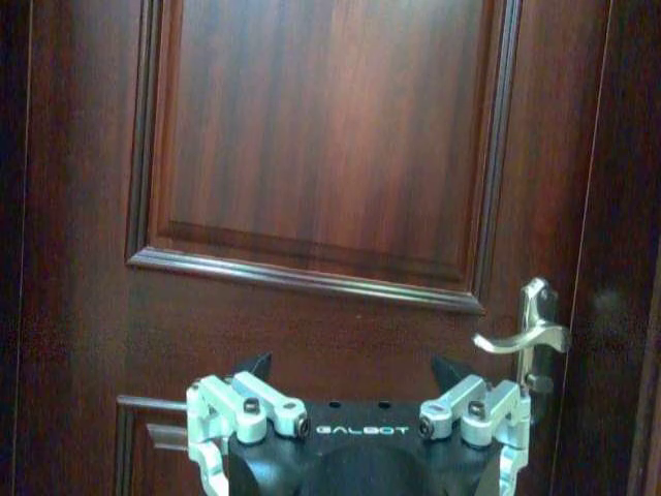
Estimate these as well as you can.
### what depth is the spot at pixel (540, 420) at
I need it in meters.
approximately 0.430 m

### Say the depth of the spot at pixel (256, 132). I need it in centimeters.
approximately 40.4 cm

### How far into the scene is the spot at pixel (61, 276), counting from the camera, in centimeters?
approximately 39.4 cm

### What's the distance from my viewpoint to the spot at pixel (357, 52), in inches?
approximately 16.0 in

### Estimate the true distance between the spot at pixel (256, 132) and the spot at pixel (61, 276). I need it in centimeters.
approximately 26.1 cm

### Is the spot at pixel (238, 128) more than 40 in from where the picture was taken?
no

